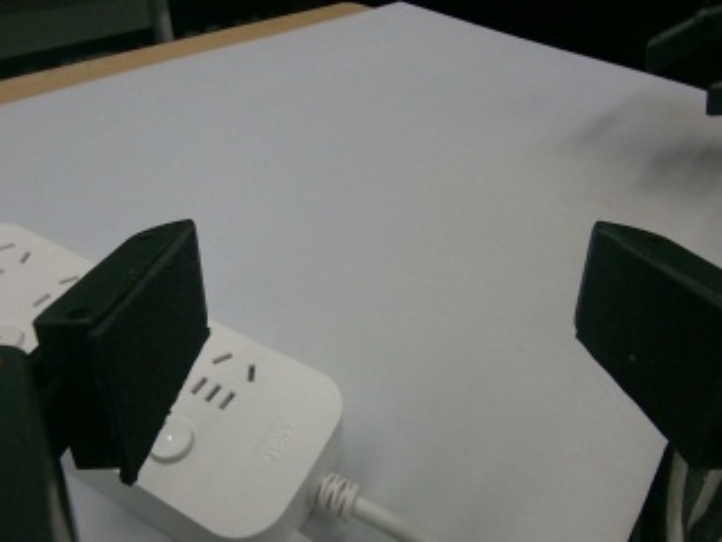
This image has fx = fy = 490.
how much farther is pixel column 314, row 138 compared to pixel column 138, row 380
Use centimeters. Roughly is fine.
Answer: 32 centimetres
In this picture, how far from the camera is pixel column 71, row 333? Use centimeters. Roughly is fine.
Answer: 7 centimetres
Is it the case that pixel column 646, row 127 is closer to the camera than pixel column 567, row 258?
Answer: No
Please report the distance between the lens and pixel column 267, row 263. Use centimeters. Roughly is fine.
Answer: 28 centimetres
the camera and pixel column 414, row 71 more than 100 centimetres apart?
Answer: No
